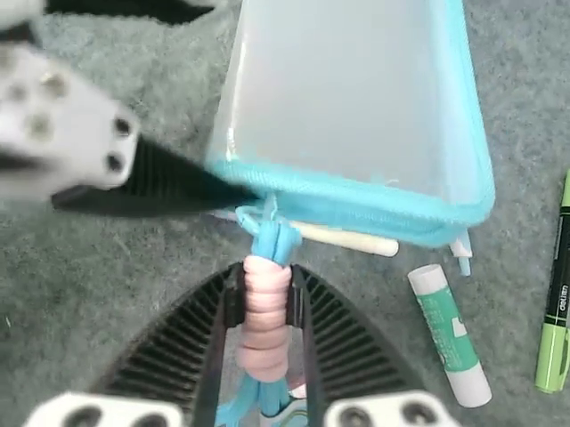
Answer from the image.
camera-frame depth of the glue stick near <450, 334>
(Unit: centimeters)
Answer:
22.7 cm
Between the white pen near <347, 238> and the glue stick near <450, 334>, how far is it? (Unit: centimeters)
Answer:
7.8 cm
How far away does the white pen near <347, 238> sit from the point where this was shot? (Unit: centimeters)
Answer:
23.5 cm
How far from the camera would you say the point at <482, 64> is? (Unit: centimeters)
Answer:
26.6 cm
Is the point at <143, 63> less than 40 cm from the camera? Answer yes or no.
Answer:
yes
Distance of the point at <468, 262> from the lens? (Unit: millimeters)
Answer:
250 mm
